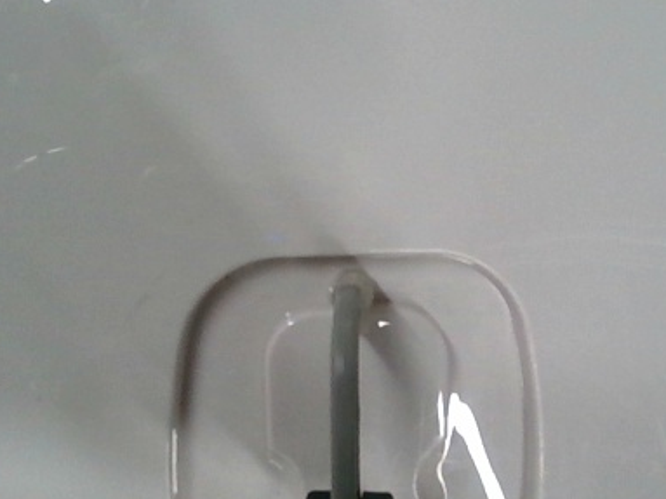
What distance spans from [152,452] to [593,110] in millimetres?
152

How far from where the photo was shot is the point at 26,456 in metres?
0.181

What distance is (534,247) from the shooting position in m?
0.183

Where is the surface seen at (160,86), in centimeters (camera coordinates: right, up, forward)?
(-4.3, 4.1, 17.8)

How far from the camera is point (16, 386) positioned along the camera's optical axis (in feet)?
0.590

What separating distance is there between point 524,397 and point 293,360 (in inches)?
2.60

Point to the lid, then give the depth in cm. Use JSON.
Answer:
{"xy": [313, 134], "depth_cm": 18.0}

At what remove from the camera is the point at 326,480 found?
0.185m

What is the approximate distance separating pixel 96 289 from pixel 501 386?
113 mm

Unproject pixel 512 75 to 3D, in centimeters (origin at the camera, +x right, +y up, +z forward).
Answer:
(4.8, 4.6, 17.9)

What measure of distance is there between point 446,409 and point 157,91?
11.5 cm

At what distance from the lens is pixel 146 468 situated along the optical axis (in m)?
0.186

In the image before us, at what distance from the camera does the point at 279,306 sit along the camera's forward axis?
0.614 feet

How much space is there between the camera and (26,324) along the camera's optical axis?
0.589ft

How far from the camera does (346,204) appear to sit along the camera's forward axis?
182 millimetres
